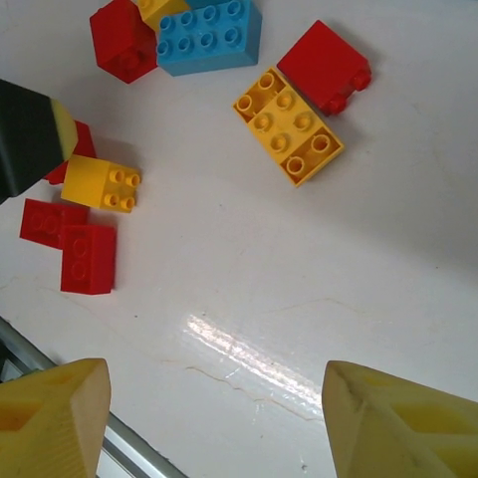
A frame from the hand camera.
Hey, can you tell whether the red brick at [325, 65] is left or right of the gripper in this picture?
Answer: right
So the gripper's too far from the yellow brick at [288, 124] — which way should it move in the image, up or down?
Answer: up
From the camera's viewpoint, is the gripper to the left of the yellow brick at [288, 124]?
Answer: yes
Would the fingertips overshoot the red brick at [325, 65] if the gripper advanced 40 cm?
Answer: yes
